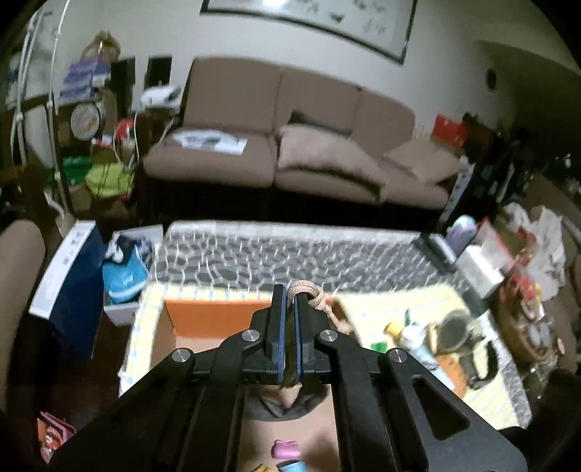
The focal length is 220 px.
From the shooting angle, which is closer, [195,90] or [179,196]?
[179,196]

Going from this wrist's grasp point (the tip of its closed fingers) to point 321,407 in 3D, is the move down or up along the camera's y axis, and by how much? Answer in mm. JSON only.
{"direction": "down", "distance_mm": 208}

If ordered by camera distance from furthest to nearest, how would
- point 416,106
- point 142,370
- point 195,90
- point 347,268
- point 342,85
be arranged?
1. point 416,106
2. point 342,85
3. point 195,90
4. point 347,268
5. point 142,370

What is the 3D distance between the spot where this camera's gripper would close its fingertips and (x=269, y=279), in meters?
0.300

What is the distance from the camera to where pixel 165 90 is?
0.785 metres

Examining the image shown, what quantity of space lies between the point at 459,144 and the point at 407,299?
2.079 m

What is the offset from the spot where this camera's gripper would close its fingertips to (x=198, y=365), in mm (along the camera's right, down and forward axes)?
(-31, 11, -66)

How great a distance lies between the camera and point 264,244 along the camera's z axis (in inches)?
19.66

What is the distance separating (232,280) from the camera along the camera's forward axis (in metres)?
0.400

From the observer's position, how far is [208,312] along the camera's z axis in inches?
10.20

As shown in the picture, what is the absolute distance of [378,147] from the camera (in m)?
1.514

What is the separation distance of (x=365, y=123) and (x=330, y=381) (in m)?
1.707

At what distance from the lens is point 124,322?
570 millimetres

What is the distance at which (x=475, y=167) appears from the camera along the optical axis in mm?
1567

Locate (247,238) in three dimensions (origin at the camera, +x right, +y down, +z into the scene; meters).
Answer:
(-0.092, 0.009, 0.503)

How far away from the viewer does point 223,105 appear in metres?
1.192

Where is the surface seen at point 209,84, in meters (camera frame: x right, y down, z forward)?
(-0.498, -0.951, 1.127)

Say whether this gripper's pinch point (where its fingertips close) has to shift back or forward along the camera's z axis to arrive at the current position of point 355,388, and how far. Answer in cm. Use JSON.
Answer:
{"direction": "back", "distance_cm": 7.7}

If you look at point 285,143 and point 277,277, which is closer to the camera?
point 277,277

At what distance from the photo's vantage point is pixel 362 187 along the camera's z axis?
102.7 cm

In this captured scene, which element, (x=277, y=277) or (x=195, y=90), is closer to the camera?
(x=277, y=277)

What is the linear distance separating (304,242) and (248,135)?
0.964 m

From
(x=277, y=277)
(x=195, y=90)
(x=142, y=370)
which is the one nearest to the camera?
(x=142, y=370)

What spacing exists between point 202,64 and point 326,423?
171.8cm

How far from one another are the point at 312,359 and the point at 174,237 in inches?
18.06

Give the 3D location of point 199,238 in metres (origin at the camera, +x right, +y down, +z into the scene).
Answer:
(-0.194, 0.009, 0.467)

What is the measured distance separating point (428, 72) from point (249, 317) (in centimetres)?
241.3
